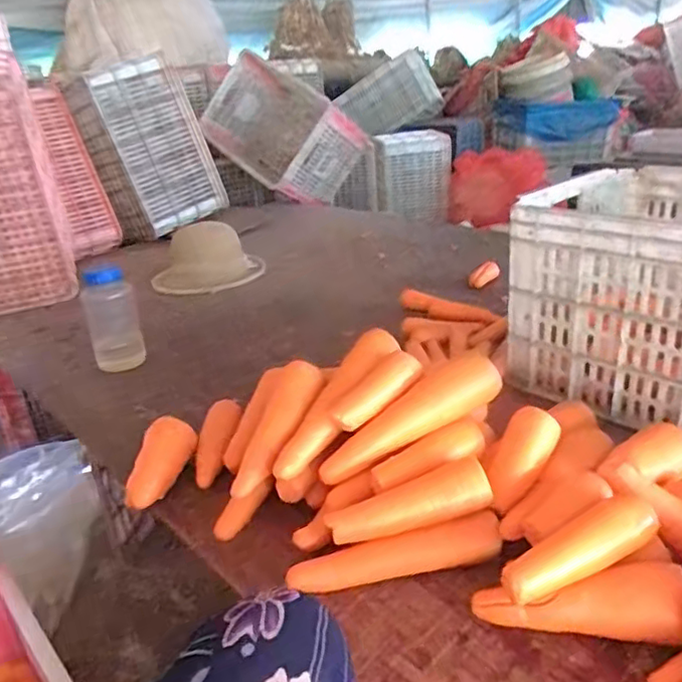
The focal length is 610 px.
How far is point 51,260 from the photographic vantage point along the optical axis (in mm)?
1339

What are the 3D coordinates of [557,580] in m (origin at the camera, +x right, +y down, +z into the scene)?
(0.172, 0.191, 0.488)

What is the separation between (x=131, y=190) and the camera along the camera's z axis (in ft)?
5.94

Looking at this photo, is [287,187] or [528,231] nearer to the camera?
[528,231]

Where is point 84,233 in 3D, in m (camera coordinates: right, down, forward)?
(-0.717, -0.300, 1.719)

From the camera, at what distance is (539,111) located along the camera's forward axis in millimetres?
2417

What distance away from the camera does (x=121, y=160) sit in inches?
69.01

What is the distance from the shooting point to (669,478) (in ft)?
2.03

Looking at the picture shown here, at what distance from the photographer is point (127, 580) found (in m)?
1.03

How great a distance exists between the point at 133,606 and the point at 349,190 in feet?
5.18

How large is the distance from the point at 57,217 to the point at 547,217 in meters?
1.33

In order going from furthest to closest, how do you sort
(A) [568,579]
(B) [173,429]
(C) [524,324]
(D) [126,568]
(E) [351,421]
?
1. (D) [126,568]
2. (C) [524,324]
3. (B) [173,429]
4. (E) [351,421]
5. (A) [568,579]

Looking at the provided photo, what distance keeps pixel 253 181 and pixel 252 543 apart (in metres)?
1.75

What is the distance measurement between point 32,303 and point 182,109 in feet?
2.43

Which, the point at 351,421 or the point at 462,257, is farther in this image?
the point at 462,257

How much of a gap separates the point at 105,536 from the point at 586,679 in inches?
32.93

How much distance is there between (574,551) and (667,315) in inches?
13.26

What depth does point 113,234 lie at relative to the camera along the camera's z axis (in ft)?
5.71

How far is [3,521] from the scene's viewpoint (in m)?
1.05

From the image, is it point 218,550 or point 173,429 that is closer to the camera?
point 218,550

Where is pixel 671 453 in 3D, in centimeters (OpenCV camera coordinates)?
(34.6, 11.7, 64.3)

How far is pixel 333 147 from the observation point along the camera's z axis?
2022 millimetres

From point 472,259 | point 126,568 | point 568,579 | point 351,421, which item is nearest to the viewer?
point 568,579
